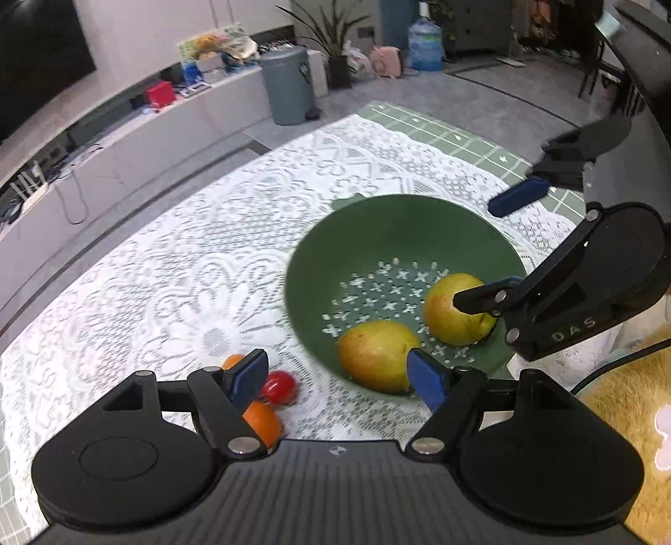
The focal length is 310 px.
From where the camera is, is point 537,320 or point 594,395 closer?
point 537,320

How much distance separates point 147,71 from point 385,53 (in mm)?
1514

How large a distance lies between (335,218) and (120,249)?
0.389 m

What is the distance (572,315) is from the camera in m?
0.102

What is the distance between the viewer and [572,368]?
0.783 feet

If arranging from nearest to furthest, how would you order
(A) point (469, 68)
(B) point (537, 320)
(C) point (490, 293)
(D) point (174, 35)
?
(B) point (537, 320) → (C) point (490, 293) → (D) point (174, 35) → (A) point (469, 68)

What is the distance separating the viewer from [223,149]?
56.88 inches

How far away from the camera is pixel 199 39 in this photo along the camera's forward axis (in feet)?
3.930

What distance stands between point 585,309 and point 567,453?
70mm

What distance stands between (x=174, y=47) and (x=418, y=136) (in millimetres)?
1582

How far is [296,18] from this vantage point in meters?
1.438

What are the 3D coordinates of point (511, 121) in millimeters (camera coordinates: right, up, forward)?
(973, 885, 1382)

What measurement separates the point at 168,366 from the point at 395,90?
1.966m

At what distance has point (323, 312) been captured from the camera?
30.0cm

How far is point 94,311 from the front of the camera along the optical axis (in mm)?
357

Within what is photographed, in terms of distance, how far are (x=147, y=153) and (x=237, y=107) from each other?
531 millimetres

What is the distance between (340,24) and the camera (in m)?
1.476

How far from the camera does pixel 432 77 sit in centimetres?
183.2

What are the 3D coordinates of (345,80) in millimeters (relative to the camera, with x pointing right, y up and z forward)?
(56, 1289, 1724)

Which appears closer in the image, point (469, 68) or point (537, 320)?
point (537, 320)

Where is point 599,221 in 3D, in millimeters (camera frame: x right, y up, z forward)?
(118, 26, 102)

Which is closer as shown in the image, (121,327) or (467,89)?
(121,327)

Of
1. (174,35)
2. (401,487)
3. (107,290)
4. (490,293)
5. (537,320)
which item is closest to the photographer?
(401,487)
